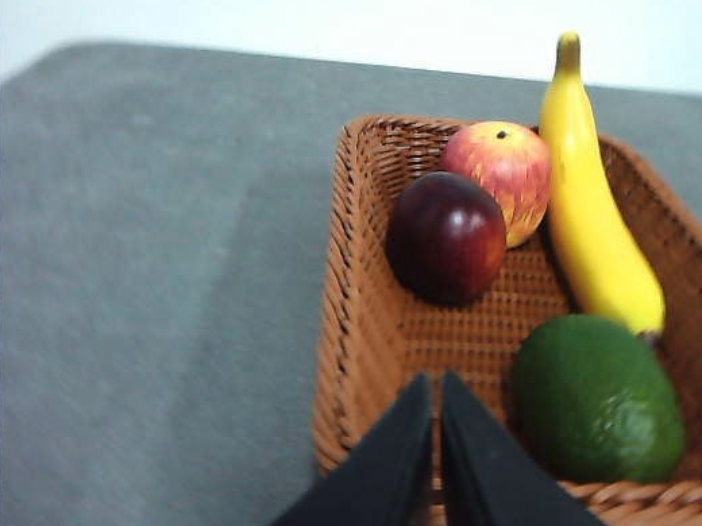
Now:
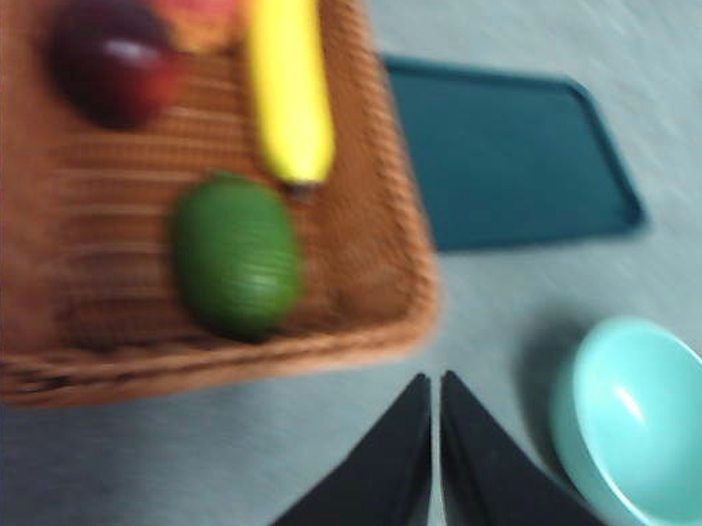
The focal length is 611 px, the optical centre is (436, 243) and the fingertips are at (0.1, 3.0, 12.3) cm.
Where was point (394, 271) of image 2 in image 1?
out of view
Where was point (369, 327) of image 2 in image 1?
out of view
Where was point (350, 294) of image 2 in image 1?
out of view
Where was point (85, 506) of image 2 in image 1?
out of view
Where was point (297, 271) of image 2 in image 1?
[675, 413]
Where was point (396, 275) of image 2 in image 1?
out of view
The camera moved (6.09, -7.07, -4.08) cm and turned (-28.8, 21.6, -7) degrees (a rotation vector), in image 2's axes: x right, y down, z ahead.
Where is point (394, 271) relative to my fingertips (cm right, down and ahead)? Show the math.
Same point in image 1: out of view, so can't triangulate
Depth ≈ 31.3 cm
Right of the camera = (x - centre x) * depth / focal length = (394 - 436) * 31.3 / 611 = -2.2 cm
Down from the camera = (y - centre y) * depth / focal length = (271 - 243) * 31.3 / 611 = 1.4 cm
Offset = (right, down, depth) - fingertips = (-2.2, 1.4, 31.3) - (0.1, 3.0, 12.3) = (-2.3, -1.6, 19.0) cm
Between the fingers? no
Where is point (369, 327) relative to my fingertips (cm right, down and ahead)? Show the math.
Same point in image 1: out of view, so can't triangulate
Depth ≈ 29.4 cm
Right of the camera = (x - centre x) * depth / focal length = (369 - 436) * 29.4 / 611 = -3.2 cm
Down from the camera = (y - centre y) * depth / focal length = (327 - 243) * 29.4 / 611 = 4.0 cm
Offset = (right, down, depth) - fingertips = (-3.2, 4.0, 29.4) - (0.1, 3.0, 12.3) = (-3.3, 1.0, 17.1) cm
Between the fingers? no
